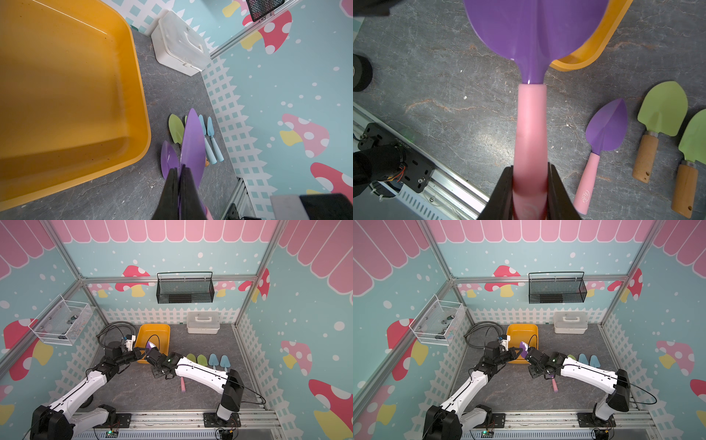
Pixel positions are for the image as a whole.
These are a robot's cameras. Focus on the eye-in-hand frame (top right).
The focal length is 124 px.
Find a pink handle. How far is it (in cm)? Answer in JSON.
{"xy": [531, 123], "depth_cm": 7.5}
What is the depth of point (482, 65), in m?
0.286
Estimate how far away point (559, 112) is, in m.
0.268
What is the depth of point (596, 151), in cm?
25.0
